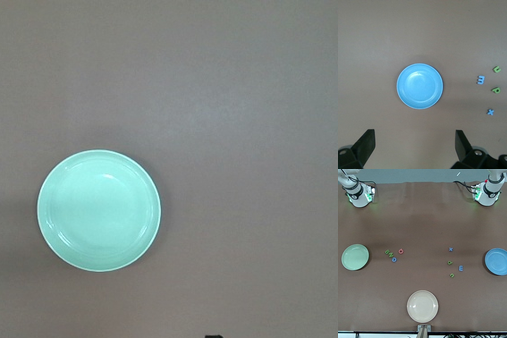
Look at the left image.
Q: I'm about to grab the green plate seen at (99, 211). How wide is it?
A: Roughly 198 millimeters.
